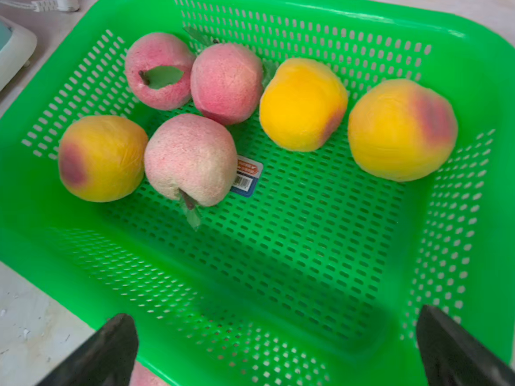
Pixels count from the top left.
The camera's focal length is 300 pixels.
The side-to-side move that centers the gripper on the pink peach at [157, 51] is 11.7 cm left.
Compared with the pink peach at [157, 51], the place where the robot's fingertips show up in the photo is lower.
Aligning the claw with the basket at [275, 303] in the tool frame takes 0.2 cm left and 12.4 cm down.
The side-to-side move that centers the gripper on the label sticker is 2.9 cm left.
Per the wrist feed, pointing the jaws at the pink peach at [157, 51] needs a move up.
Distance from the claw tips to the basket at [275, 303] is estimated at 16.5 cm.
